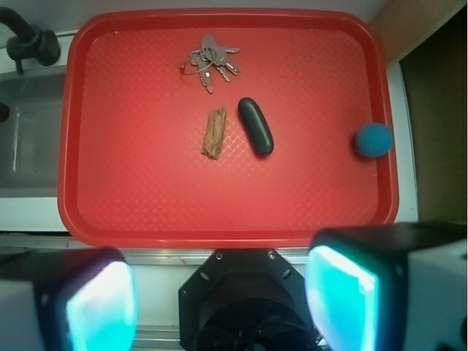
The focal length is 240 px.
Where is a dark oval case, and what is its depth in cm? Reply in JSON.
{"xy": [255, 126], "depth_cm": 27.6}
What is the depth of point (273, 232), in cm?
28.0
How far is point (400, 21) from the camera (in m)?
0.257
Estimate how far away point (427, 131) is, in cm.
28.5
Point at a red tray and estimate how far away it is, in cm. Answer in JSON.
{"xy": [219, 220], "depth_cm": 28.4}
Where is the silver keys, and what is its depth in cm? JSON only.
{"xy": [212, 58], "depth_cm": 29.7}
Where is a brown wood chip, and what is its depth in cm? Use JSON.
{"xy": [213, 133], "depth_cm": 27.8}
